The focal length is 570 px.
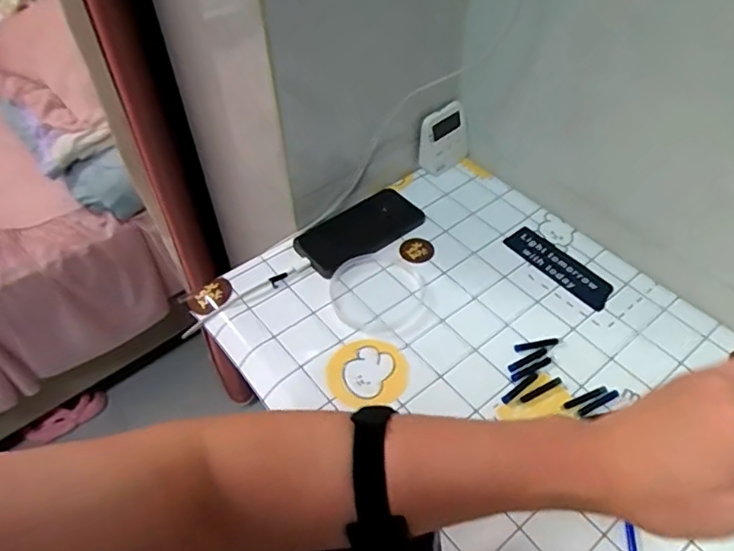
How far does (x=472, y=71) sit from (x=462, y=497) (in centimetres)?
56.8

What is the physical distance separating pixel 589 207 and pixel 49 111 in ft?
3.283

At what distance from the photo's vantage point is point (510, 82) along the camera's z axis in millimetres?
685

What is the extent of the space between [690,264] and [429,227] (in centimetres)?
29.7

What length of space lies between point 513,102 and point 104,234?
757mm

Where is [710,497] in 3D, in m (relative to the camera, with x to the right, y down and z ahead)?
(0.174, 0.112, 0.279)

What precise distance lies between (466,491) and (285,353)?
11.57 inches

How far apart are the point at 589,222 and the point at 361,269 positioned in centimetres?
29.5

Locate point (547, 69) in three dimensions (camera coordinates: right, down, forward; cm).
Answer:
(20.6, -23.4, 64.0)

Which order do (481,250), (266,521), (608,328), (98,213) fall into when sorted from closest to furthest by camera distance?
1. (266,521)
2. (608,328)
3. (481,250)
4. (98,213)

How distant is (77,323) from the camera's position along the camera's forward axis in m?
1.128

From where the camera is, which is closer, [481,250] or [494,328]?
[494,328]

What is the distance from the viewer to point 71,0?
2.375ft

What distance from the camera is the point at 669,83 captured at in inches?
21.96

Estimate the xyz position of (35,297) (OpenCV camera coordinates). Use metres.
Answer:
(-0.580, 0.039, 1.042)

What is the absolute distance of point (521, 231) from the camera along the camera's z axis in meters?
0.689

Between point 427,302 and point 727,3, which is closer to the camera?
point 727,3

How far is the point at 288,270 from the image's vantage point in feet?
2.114

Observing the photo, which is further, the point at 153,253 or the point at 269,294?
the point at 153,253

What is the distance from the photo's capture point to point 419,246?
676mm

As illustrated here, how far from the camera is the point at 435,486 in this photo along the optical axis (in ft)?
1.088

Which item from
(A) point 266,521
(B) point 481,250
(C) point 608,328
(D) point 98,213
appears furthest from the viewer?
(D) point 98,213

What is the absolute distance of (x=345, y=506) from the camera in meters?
0.340
